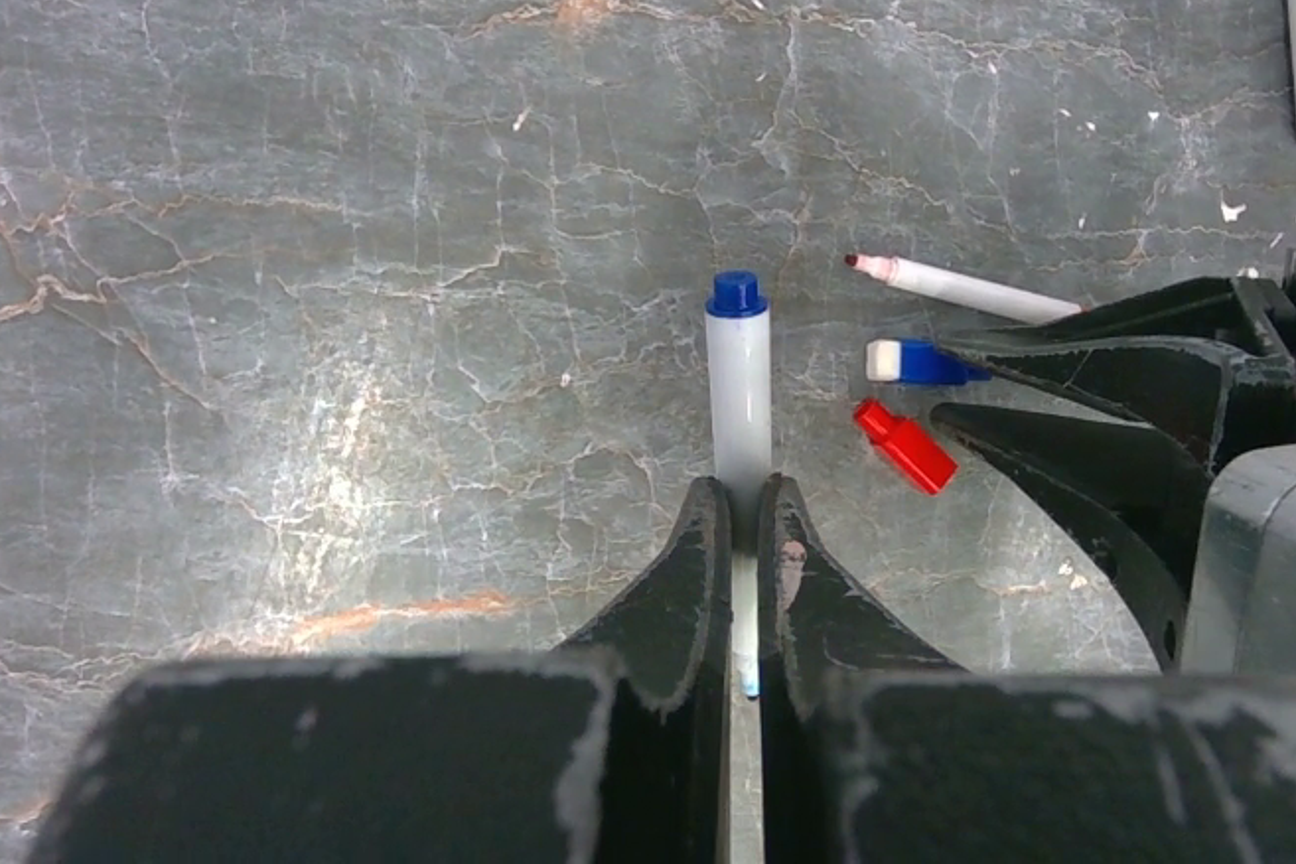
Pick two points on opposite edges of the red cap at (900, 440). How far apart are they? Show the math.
Actual span ≈ 3.5 cm
Endpoints: (861, 403), (945, 483)
Span in pixels = √((945 - 861)² + (483 - 403)²) = 116 px
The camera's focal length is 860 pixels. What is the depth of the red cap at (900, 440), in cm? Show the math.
Distance = focal length · actual span / span in pixels = 860 · 3.5 / 116 = 25.9 cm
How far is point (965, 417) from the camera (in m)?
0.247
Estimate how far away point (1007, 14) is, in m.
0.275
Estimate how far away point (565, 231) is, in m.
0.237
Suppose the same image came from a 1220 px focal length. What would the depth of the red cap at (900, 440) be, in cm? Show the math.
Distance = focal length · actual span / span in pixels = 1220 · 3.5 / 116 = 36.8 cm
